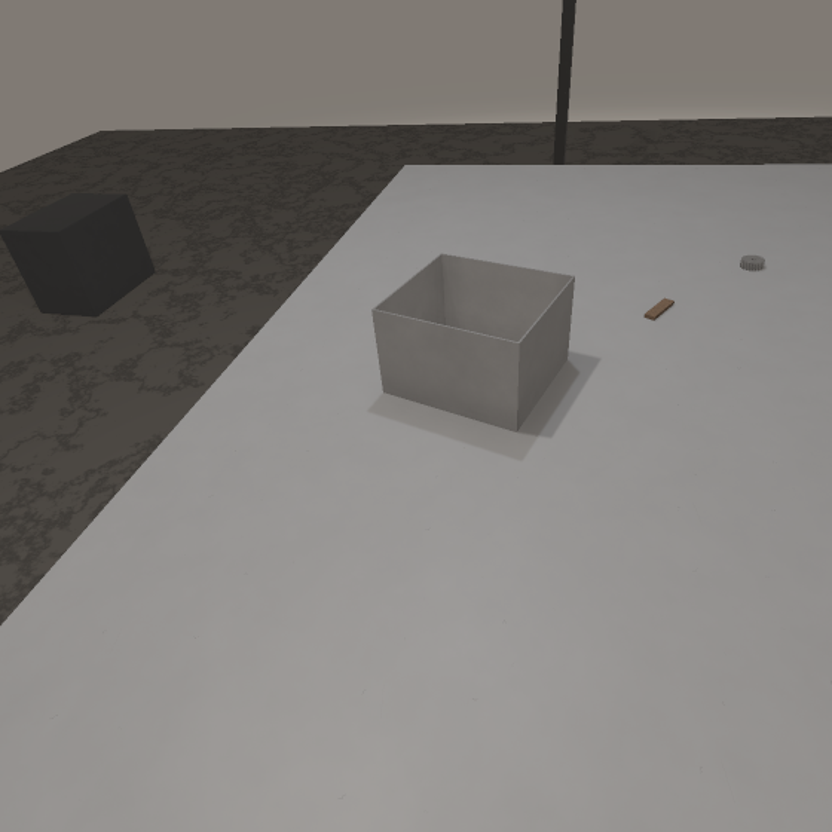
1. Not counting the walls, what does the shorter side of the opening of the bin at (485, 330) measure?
Approx. 18.5 centimeters
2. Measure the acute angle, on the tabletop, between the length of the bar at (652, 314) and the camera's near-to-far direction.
Approx. 48°
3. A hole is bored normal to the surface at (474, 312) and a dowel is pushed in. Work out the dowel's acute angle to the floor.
Approx. 0°
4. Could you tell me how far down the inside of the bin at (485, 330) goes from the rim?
Approx. 13.4 centimeters
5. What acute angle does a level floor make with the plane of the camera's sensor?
Approx. 52°
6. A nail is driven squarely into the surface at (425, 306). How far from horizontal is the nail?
Approx. 0°
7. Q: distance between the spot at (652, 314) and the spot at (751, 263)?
Approx. 25.5 centimeters
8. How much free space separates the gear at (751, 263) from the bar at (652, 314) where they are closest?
Approx. 19.2 centimeters
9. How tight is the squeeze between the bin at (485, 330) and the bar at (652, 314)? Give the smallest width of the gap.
Approx. 18.0 centimeters
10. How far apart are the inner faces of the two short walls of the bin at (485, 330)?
Approx. 20.5 centimeters
